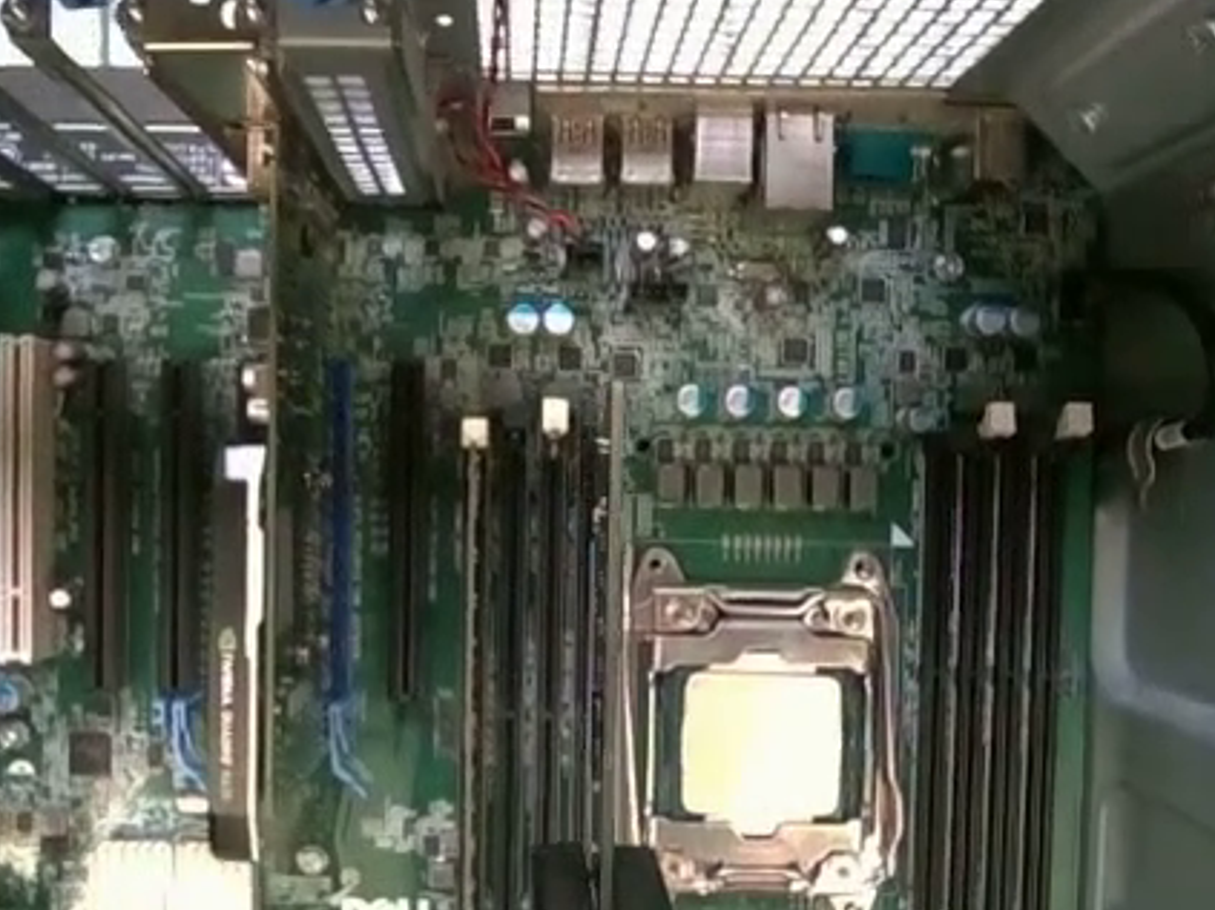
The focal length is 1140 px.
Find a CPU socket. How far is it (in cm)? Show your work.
Location: (762, 721)
Edges: (764, 589), (764, 891)
Span in the image = 891 - 589 = 302 px
Real span ≈ 8.2 cm
Distance from the camera = focal length · real span / span in the image = 1140 · 8.2 / 302 = 31.0 cm
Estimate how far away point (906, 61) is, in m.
0.25
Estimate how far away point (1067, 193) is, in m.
0.30
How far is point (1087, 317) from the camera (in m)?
0.31
